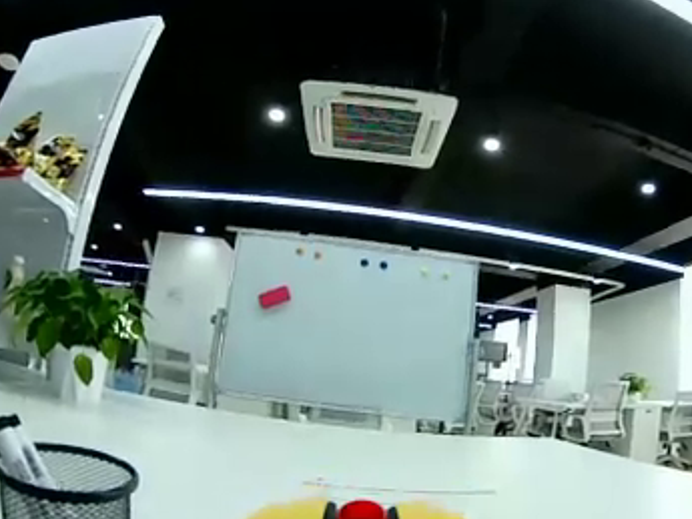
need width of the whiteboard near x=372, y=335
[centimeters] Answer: roughly 56 cm
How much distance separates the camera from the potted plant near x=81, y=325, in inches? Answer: roughly 30 in
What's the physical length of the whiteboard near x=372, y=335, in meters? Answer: roughly 0.86 m
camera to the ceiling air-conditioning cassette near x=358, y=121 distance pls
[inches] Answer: roughly 102 in
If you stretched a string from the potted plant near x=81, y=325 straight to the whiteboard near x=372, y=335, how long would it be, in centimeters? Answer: roughly 94 cm
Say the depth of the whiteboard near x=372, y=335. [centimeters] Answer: roughly 145 cm
